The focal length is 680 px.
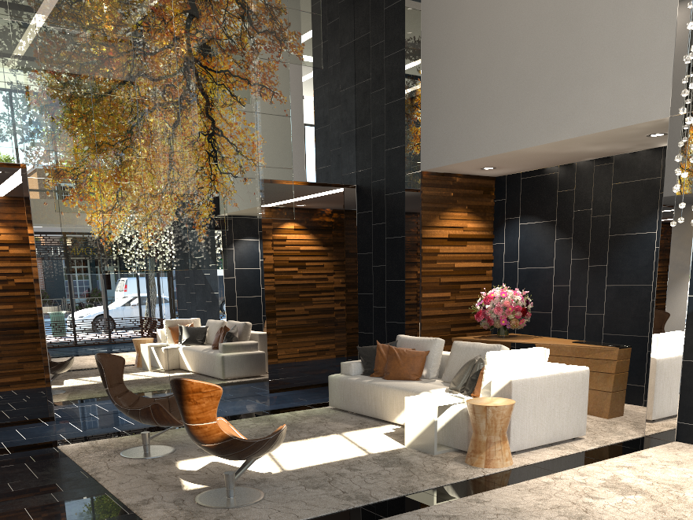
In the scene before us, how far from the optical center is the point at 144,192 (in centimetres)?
739

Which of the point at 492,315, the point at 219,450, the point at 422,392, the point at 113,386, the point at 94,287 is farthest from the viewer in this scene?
the point at 492,315

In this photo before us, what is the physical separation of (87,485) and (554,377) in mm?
3996

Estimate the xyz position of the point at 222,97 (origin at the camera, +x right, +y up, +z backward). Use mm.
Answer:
(-1352, 1694, -7952)

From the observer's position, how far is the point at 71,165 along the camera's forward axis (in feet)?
22.9

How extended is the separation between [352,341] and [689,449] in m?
5.30

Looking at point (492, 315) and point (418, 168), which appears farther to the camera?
point (418, 168)

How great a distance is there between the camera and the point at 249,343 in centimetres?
901

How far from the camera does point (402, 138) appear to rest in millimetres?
9278

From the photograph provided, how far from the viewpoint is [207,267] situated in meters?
7.74

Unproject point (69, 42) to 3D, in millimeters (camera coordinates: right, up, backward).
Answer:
(-2638, 2008, -7070)

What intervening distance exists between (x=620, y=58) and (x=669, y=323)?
7.93 ft

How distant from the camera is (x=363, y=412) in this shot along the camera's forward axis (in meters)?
7.33

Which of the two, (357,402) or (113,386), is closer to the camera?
(113,386)

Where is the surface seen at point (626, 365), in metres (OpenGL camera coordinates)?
(2.97, -1.10, -7.22)

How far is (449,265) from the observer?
9198 millimetres

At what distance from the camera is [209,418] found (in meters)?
4.28

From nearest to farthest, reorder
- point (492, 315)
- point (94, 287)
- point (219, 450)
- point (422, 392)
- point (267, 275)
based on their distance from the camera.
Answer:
point (219, 450)
point (422, 392)
point (94, 287)
point (492, 315)
point (267, 275)

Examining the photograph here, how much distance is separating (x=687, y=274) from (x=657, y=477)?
1965 millimetres

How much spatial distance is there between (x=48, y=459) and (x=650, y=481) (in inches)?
197

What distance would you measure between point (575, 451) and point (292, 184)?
4517mm

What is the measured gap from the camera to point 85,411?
7.73 metres

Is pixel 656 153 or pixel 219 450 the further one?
pixel 656 153
